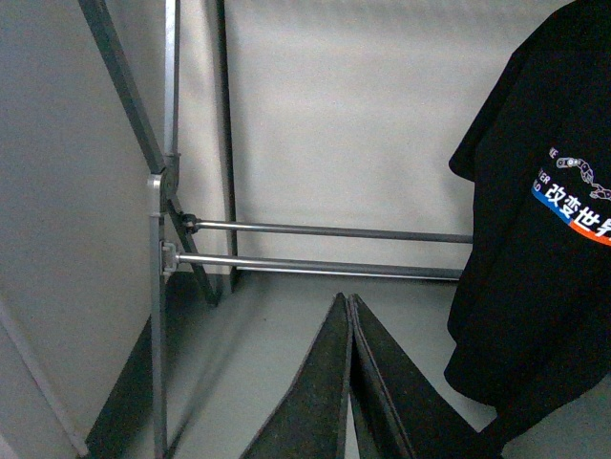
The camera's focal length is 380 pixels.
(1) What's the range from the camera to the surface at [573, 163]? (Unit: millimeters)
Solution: 564 millimeters
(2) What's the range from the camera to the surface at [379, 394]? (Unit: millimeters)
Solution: 70 millimeters
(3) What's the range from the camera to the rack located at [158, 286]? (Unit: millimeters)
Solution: 942 millimeters
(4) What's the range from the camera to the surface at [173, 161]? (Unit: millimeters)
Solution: 965 millimeters
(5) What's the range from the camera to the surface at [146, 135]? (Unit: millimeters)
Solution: 767 millimeters
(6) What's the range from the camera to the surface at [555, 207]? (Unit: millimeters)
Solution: 596 millimeters
